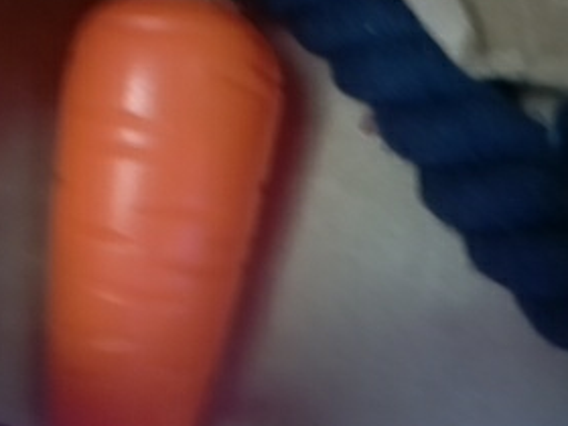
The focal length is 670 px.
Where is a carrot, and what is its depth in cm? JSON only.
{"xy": [173, 88], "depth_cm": 8.5}
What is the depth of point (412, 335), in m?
0.095
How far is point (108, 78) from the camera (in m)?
0.085
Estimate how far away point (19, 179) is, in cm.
9.8
